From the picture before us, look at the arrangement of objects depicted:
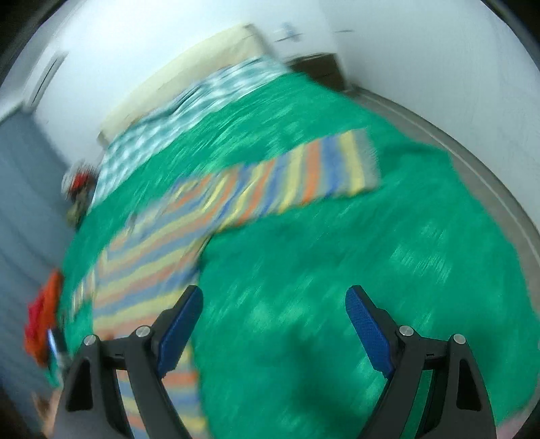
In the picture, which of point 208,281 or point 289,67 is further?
point 289,67

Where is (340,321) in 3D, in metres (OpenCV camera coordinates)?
(0.054, 0.073, 0.150)

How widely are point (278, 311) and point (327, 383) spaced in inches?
3.14

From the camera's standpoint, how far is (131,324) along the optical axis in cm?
25.5

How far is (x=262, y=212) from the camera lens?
0.264 m

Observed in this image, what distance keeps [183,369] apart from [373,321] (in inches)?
8.32

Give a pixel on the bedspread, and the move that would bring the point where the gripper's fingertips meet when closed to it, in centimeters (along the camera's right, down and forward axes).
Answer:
(337,270), offset (5.6, -0.1, 4.8)

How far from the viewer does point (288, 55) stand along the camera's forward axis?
4.325 feet

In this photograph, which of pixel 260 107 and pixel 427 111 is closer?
pixel 260 107

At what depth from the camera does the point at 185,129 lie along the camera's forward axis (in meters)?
1.004

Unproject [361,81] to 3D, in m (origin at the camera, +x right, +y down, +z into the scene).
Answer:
(0.733, -1.238, 1.267)

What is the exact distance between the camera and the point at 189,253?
0.941 feet

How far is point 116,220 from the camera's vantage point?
59.7cm

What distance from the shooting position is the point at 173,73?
1148mm

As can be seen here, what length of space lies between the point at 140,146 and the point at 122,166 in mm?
245

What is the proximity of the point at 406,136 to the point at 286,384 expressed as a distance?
0.323 m

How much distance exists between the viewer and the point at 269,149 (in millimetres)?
355

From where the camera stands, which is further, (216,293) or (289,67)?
(289,67)
